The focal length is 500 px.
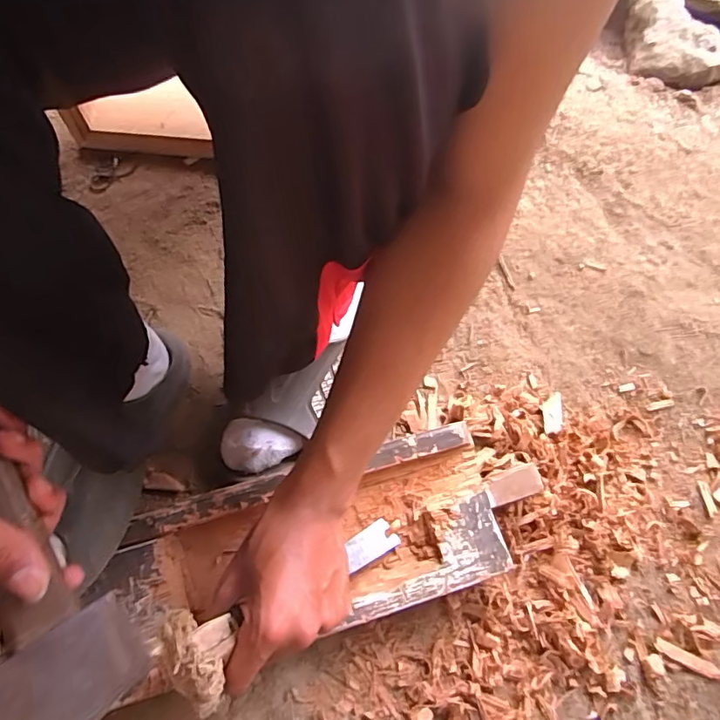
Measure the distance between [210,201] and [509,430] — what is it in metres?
0.459

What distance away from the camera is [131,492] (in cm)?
43.5

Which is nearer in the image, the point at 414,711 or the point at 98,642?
the point at 98,642

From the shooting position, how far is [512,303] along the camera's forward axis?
593 millimetres

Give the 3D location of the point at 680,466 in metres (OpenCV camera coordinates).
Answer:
(0.331, 0.110, 0.518)

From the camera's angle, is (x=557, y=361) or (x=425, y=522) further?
(x=557, y=361)

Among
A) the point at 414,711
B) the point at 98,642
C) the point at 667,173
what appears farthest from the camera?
the point at 667,173

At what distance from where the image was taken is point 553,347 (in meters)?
0.572

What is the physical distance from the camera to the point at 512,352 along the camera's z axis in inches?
22.38

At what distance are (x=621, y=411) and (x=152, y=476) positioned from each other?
1.615ft

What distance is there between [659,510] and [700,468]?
6.8 centimetres

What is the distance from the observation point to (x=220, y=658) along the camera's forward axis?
1.044ft

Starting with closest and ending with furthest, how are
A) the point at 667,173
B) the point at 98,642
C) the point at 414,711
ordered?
1. the point at 98,642
2. the point at 414,711
3. the point at 667,173

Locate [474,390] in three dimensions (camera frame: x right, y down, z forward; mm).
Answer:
(126, 33, 551)

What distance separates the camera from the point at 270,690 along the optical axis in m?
0.421

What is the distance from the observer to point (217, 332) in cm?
58.4

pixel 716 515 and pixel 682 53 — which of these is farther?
pixel 682 53

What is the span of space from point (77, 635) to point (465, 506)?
0.968 feet

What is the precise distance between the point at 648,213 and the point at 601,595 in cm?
45.8

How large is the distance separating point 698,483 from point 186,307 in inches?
22.95

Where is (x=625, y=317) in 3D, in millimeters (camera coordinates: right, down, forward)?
(307, -49, 580)

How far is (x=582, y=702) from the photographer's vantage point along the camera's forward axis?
1.404 ft

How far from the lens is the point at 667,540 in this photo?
18.97 inches
